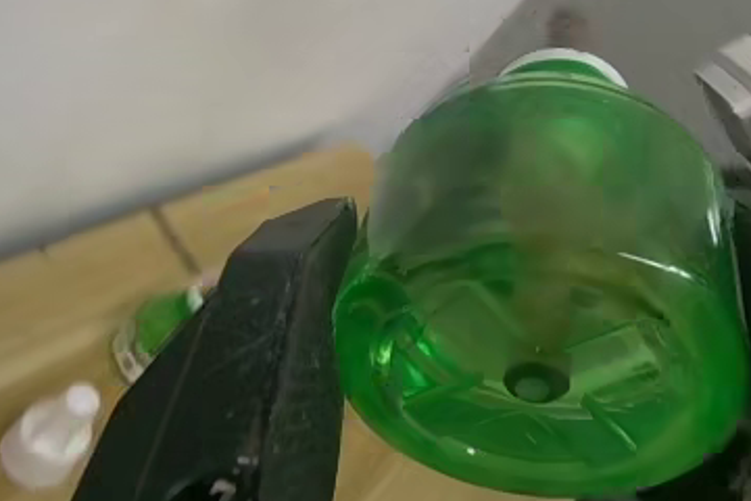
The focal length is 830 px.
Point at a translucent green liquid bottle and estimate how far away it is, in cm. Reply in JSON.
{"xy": [541, 339], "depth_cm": 8.4}
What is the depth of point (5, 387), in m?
0.33
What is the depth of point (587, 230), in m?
0.08
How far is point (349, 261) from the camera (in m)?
0.09
